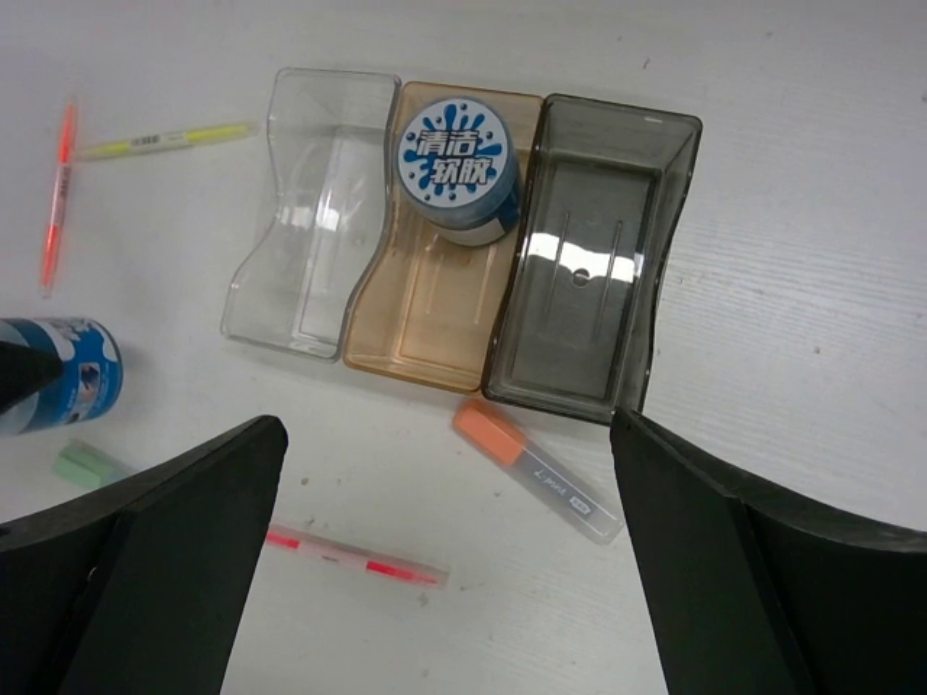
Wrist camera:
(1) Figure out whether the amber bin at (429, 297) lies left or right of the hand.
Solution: left
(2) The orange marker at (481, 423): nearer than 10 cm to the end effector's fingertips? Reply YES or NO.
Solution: NO
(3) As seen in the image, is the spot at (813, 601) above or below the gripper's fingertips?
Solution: below
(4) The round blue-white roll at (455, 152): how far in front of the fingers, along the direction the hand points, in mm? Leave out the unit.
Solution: 188
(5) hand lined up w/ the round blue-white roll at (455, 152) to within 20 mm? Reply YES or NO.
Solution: NO
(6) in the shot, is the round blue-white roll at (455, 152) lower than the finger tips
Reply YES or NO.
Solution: NO
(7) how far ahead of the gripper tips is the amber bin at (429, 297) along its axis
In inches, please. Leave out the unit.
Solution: 7.2
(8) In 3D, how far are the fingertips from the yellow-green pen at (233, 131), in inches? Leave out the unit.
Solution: 13.6
